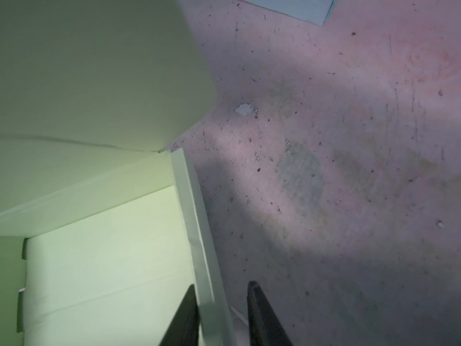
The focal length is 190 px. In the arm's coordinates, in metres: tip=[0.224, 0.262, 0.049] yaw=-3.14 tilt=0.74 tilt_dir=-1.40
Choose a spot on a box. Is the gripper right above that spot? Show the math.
Box: pixel (77, 248)
Where the gripper would land: (219, 292)
Gap right in the picture ≈ -0.117 m
Gap up in the picture ≈ 0.018 m
Picture right, in the arm's axes = (cos(yaw), sin(yaw)) = (cos(-3.14), sin(-3.14)) = (-1.000, -0.002)
Picture up, in the arm's axes = (-sin(yaw), cos(yaw)) = (0.002, -1.000)
Move = gap right * picture right + gap up * picture up = -0.117 * (-1.000, -0.002) + 0.018 * (0.002, -1.000) = (0.117, -0.018) m
New position = tip + move = (0.224, 0.262) + (0.117, -0.018) = (0.341, 0.244) m
Distance to move = sqrt(0.117^2 + (-0.018)^2) = 0.118 m
Lined up (within 0.02 m)? 0.118 >= 0.02, so no
